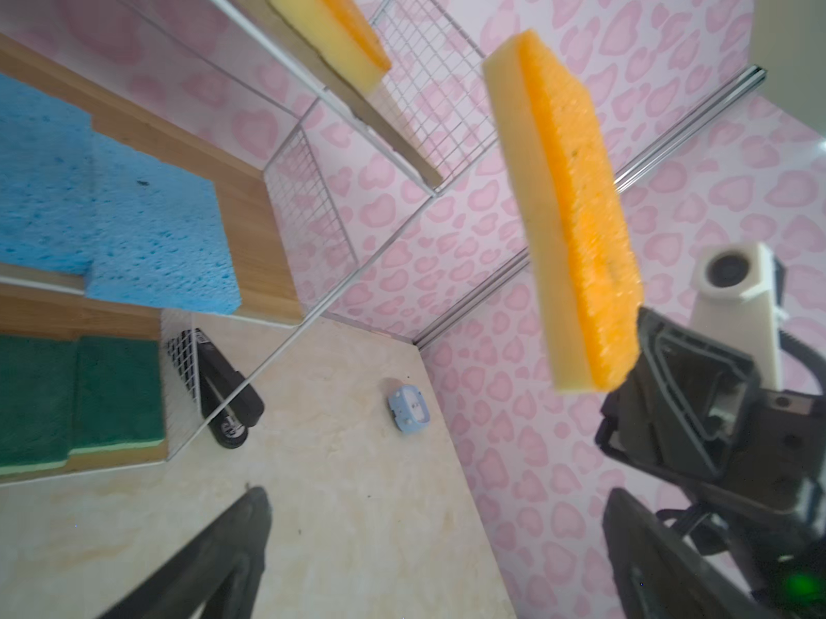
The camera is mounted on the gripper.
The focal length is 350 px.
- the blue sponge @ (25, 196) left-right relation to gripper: left
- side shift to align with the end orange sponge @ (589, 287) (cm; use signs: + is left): -5.4
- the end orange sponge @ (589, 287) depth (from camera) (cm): 11.7
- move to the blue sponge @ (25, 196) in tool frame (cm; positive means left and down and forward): 20.0, -5.8, 11.7
